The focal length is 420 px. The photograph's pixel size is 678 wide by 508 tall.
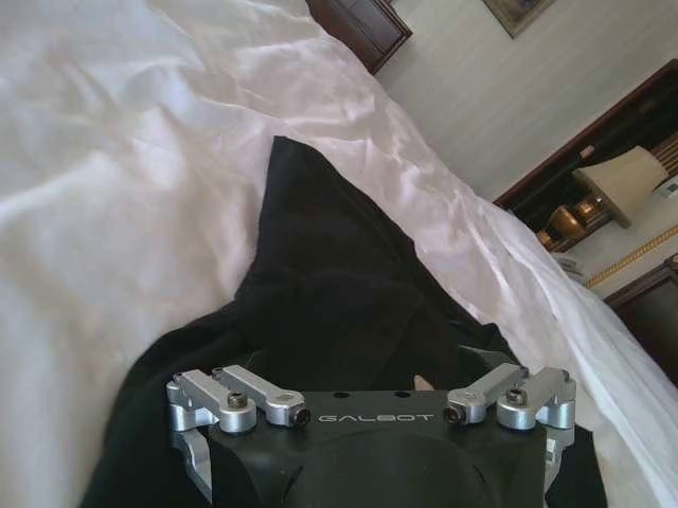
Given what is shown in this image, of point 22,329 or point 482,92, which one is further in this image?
point 482,92

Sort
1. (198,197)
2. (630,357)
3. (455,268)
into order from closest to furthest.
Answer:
(198,197) → (455,268) → (630,357)

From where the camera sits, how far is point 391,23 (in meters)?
2.683

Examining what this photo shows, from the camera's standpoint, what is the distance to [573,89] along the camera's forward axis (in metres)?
3.246

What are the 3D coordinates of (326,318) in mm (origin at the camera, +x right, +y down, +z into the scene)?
(-9, 36, 259)

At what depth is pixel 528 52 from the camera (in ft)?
10.288

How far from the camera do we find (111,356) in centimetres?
15.9

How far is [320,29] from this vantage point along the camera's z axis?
127.5cm

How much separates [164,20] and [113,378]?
1.070ft

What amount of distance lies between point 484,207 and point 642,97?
257.7 cm

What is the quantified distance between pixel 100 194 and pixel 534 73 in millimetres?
3687

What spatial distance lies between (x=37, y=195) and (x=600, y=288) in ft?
8.457

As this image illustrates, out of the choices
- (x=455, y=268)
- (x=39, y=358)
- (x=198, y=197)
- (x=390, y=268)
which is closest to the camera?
(x=39, y=358)

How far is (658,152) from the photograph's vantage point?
2550mm

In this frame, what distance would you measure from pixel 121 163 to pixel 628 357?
1.108 m

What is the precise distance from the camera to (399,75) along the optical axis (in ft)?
10.743

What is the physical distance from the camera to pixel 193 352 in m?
0.179

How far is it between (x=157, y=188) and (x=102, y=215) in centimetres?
4.3

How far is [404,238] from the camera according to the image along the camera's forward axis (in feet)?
1.454

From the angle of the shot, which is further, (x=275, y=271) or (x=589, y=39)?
(x=589, y=39)

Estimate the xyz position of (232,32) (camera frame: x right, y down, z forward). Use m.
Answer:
(-0.143, -0.298, 0.544)

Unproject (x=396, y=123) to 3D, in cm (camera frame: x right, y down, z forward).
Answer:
(15.6, -38.3, 117.4)

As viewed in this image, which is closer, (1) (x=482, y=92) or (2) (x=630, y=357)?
(2) (x=630, y=357)
